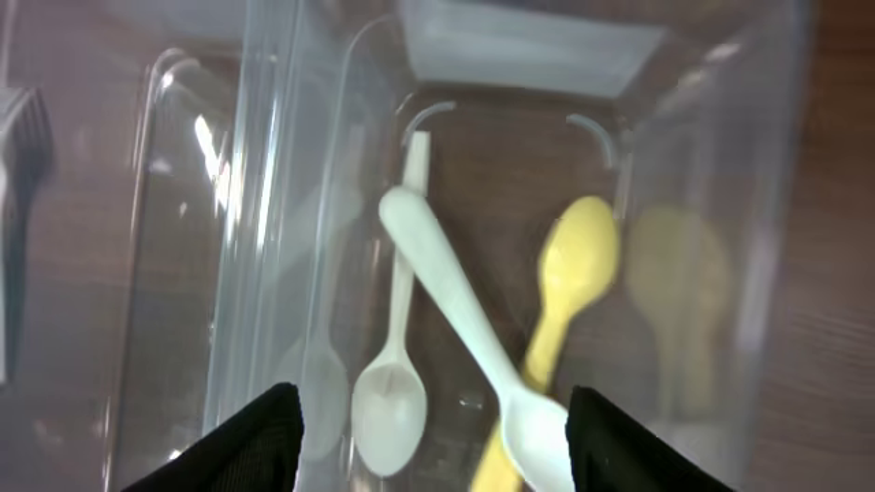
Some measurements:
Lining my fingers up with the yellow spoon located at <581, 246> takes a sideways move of 6cm right.
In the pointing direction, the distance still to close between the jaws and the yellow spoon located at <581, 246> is 10cm.
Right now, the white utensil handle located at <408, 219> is 11cm from the gripper tips.
